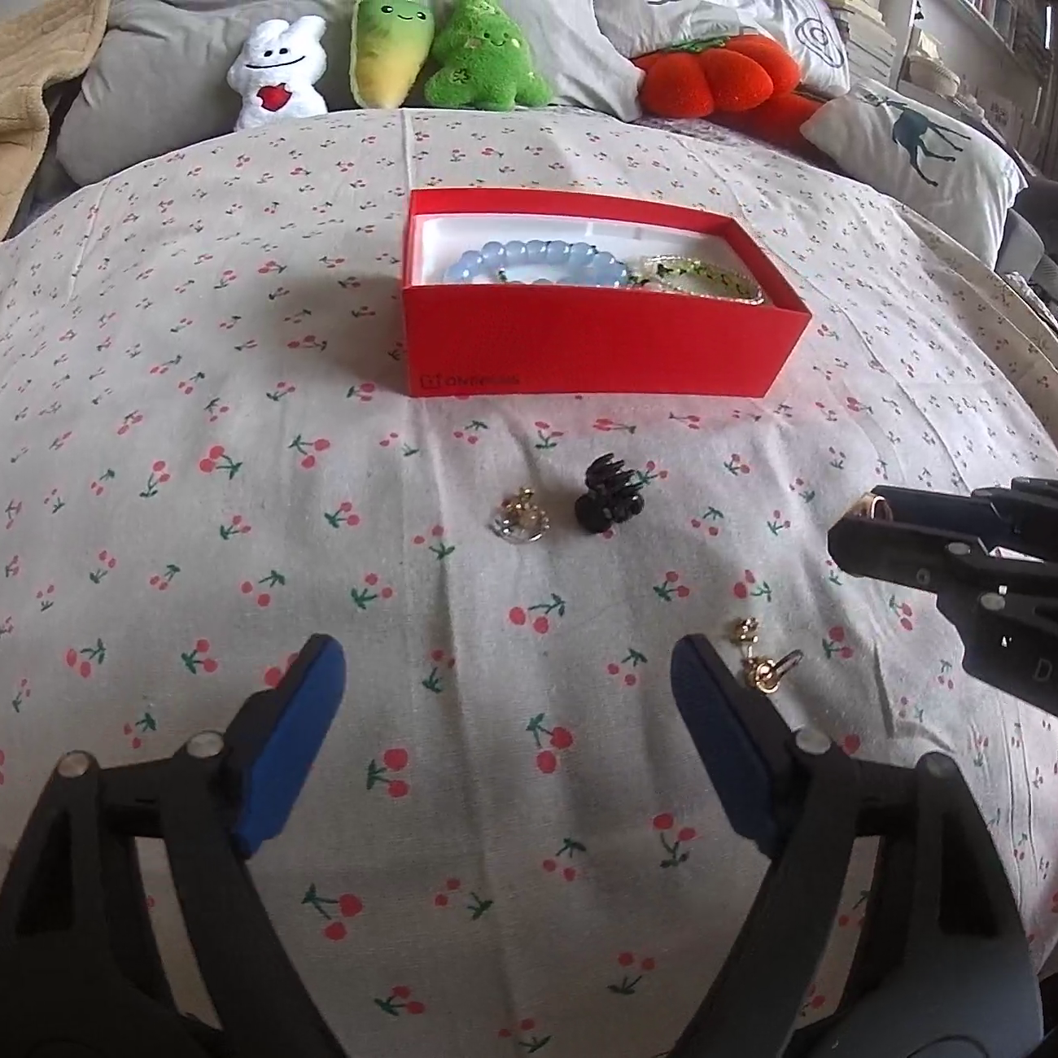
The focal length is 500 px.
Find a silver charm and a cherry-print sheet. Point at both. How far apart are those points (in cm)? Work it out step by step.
Silver charm: pixel (518, 519), depth ~ 17.2 cm
Cherry-print sheet: pixel (161, 456), depth ~ 16.7 cm
Offset in the image plane ~ 14.5 cm
Depth offset = 17.2 - 16.7 = 0.5 cm
Distance = sqrt(offset in the image plane**2 + depth offset**2) = sqrt(14.5**2 + 0.5**2) = 14.5 cm
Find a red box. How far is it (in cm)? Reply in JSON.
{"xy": [469, 336], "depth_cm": 18.3}
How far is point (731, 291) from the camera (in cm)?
21.6
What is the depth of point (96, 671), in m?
0.119
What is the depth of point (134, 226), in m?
0.278
